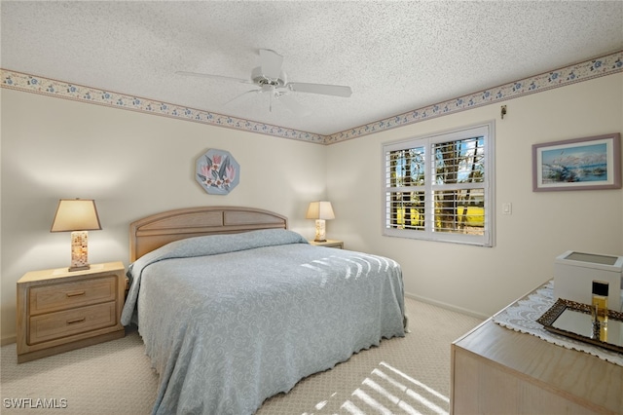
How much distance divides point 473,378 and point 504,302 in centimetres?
249

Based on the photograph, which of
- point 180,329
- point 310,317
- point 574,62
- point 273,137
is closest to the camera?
point 180,329

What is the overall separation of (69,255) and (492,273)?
14.2 feet

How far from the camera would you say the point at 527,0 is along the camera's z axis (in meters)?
1.67

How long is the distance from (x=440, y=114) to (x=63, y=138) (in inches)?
161

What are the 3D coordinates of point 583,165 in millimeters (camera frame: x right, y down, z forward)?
(2343, -365, 2395)

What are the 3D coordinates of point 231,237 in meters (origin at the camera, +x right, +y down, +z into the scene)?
(-0.95, 0.35, 3.29)

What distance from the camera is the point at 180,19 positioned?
184 cm

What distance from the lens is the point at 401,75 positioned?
8.60ft

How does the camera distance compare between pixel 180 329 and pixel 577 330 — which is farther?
pixel 180 329

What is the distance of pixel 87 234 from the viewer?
271cm

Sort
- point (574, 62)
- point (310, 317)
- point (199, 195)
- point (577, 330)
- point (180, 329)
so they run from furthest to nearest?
point (199, 195) → point (574, 62) → point (310, 317) → point (180, 329) → point (577, 330)

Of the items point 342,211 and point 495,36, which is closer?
point 495,36

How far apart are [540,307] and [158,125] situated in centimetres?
380

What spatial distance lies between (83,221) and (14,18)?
1529 mm

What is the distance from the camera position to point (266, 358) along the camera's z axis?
1.73 m

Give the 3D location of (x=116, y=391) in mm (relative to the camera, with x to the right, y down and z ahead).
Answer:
(-1332, 1252, 1897)

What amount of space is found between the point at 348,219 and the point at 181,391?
11.2 feet

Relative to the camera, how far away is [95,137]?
9.55 ft

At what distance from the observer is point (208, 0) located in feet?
5.48

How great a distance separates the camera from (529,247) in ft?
8.89

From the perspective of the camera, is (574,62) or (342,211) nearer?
(574,62)

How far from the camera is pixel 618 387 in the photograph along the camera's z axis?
748 millimetres
